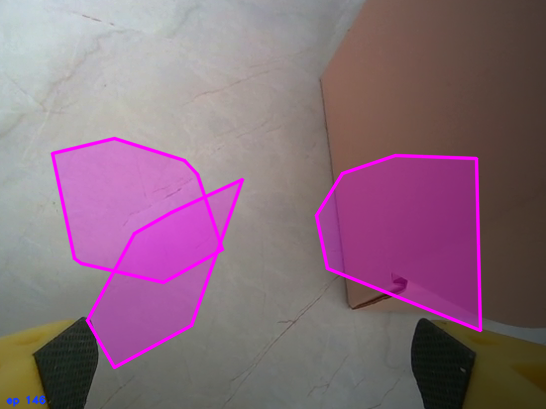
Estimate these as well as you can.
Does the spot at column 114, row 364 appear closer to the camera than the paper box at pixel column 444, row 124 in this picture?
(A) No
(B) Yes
(A) No
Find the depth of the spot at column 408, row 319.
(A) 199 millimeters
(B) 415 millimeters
(A) 199 millimeters
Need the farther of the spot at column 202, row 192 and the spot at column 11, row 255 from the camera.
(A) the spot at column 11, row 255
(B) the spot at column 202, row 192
(B) the spot at column 202, row 192
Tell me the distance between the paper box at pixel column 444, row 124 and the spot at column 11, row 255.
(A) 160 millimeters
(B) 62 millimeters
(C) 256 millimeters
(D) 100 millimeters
(A) 160 millimeters
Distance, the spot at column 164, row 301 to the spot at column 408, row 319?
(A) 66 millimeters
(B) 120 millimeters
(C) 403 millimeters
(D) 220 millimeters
(B) 120 millimeters
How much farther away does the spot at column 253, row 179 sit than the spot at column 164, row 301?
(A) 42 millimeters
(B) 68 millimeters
(A) 42 millimeters
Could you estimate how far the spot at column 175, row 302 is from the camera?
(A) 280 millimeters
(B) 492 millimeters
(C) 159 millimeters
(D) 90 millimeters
(C) 159 millimeters
